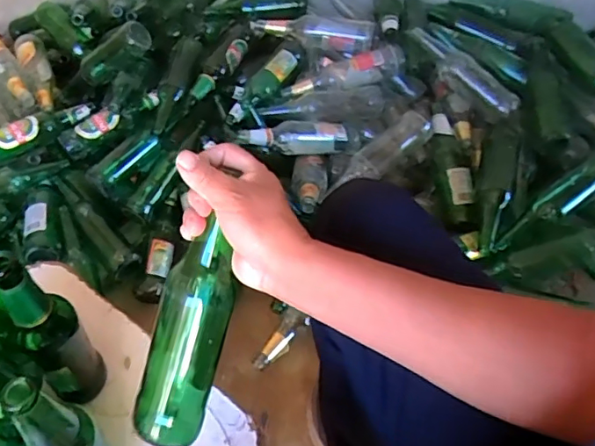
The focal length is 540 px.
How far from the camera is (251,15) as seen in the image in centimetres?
121.4

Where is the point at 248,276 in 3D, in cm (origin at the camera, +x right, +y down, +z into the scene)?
(-4.3, 4.6, 46.1)

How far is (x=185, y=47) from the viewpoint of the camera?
1105 mm

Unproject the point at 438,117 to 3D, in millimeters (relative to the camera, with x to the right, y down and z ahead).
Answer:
(266, -205, 1075)

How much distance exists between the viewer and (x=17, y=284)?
1.483 ft

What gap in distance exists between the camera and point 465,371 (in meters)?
0.43

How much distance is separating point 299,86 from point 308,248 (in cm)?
76.1

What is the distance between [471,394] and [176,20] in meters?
1.01

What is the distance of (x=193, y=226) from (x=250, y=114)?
0.64m

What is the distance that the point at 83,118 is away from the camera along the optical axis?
1.05 metres

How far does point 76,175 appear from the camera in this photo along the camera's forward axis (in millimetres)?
1054

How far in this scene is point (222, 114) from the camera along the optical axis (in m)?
1.14

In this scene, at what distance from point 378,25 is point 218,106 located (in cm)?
37.3

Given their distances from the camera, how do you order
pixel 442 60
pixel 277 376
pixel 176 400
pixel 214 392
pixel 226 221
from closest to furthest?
1. pixel 226 221
2. pixel 176 400
3. pixel 214 392
4. pixel 277 376
5. pixel 442 60

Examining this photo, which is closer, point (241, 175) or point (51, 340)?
point (241, 175)

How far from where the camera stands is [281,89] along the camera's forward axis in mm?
1138

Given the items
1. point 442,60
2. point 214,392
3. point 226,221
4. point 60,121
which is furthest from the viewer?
point 442,60

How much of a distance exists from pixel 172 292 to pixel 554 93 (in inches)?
37.12

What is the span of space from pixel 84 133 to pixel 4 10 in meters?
0.59

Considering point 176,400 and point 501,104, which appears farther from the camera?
point 501,104

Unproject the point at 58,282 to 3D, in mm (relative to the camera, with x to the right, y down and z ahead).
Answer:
(-333, 83, 717)

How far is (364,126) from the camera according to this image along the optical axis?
1146 millimetres
